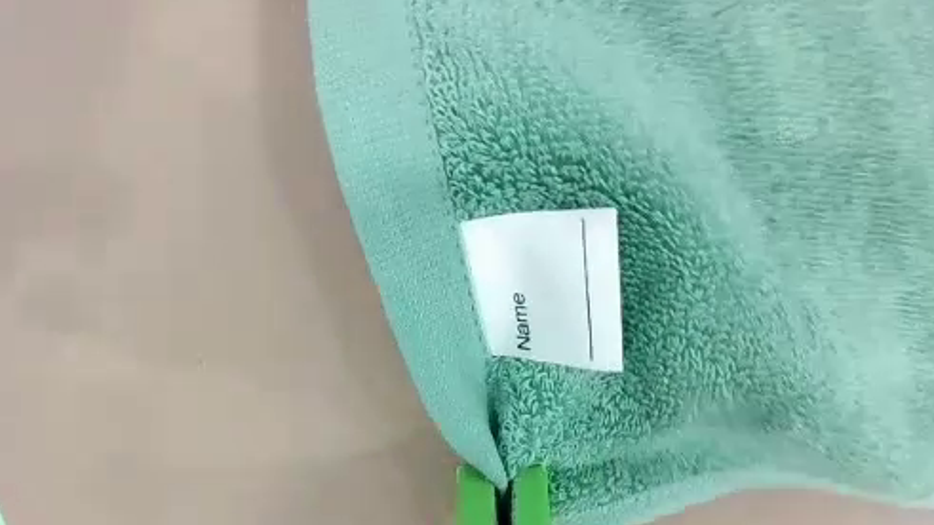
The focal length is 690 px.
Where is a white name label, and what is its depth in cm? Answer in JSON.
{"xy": [543, 290], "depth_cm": 13.5}
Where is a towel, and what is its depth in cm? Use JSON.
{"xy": [721, 160], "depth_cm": 13.8}
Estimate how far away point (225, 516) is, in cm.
18.0
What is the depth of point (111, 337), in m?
0.158
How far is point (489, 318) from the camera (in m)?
0.137
